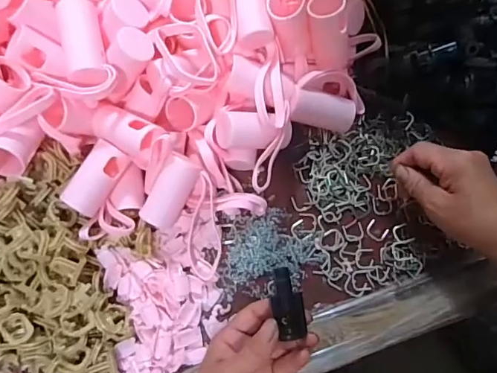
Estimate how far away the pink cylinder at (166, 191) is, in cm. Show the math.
Edges: (187, 158), (152, 226)
Actual size ≈ 6.6 cm
Size in pixels = √((187 − 152)² + (226 − 158)²) = 76 px
Focal length ≈ 440 px
Depth = focal length × actual size / size in pixels = 440 × 6.6 / 76 = 38.2 cm
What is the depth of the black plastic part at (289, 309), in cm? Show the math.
Edges: (281, 267), (293, 341)
Actual size ≈ 5.8 cm
Size in pixels = √((293 − 281)² + (341 − 267)²) = 75 px
Depth = focal length × actual size / size in pixels = 440 × 5.8 / 75 = 34.0 cm
